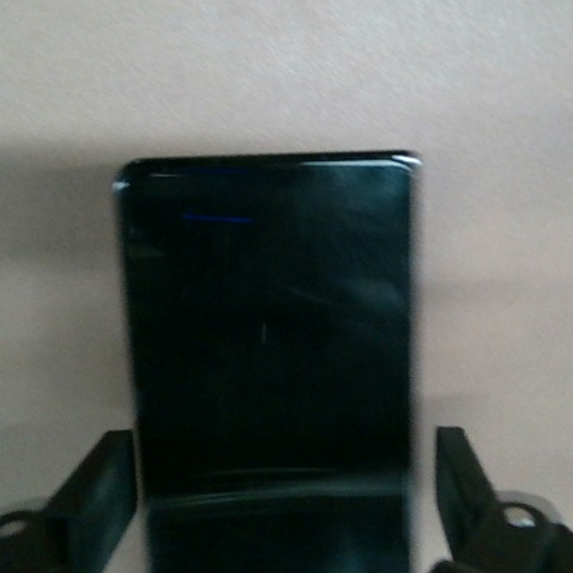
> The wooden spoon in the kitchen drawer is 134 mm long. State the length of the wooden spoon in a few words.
134 mm
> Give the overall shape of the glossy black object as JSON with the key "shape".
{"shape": "rectangle with rounded corners"}
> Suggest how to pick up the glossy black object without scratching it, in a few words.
Gently, by its side edges
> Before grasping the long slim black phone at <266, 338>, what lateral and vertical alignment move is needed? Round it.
0.00 m left, then 0.04 m up.
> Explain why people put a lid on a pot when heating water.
A lid traps heat and steam, so the water boils faster.
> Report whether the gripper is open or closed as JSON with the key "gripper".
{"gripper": "open"}
